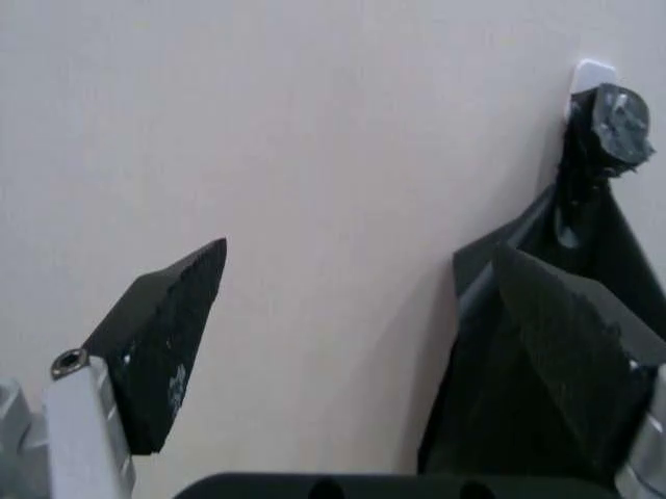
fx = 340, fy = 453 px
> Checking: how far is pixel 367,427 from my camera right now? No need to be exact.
around 408 mm
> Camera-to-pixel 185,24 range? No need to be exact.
around 290 mm
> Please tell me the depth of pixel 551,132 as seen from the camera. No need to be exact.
around 364 mm
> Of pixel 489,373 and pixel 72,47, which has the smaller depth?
pixel 72,47
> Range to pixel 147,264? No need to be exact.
around 328 mm
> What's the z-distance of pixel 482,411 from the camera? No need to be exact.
around 369 mm
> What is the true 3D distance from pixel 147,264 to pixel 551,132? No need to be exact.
around 434 mm
